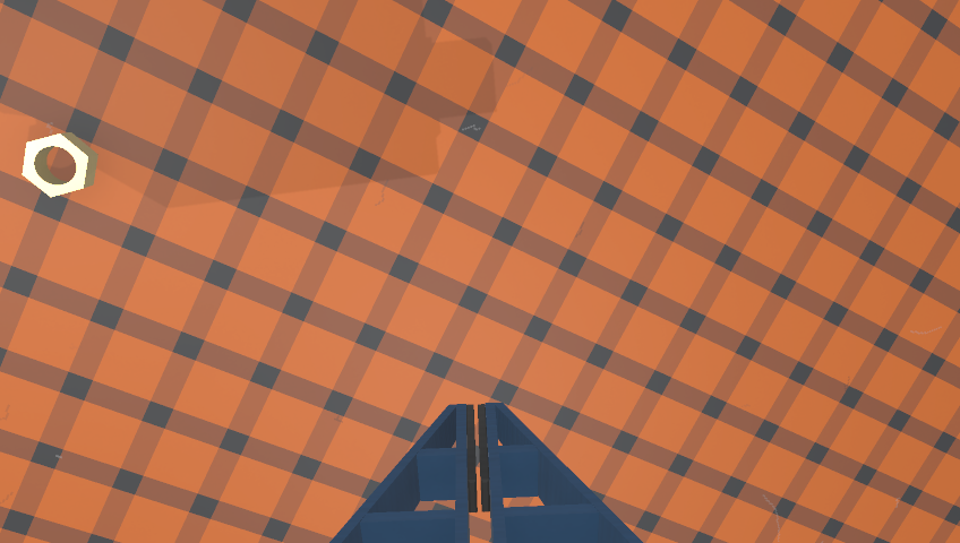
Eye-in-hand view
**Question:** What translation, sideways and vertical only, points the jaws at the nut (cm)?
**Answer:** left 9.8 centimeters, up 2.3 centimeters

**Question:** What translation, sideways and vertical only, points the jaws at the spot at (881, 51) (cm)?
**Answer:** right 11.5 centimeters, up 4.2 centimeters

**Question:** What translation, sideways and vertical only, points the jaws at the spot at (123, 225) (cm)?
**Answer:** left 8.4 centimeters, up 0.8 centimeters

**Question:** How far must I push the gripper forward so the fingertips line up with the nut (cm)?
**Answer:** 6.3 centimeters

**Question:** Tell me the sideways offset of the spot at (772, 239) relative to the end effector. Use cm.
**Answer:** right 8.7 centimeters

